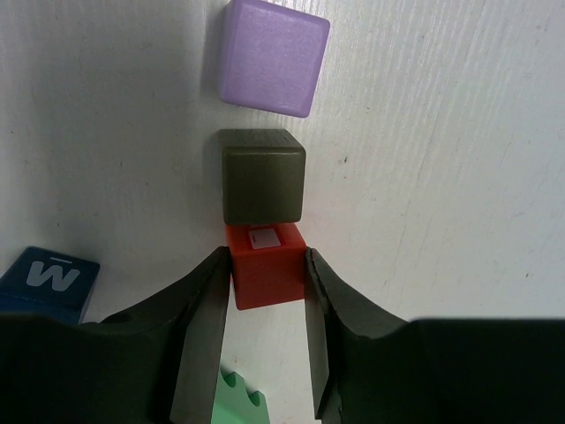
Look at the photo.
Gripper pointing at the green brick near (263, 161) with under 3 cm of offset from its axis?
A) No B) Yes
A
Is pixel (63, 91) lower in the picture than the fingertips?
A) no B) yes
A
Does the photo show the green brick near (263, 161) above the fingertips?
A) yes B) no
A
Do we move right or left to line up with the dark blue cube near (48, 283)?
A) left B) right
A
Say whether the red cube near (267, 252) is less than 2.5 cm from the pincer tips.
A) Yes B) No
A
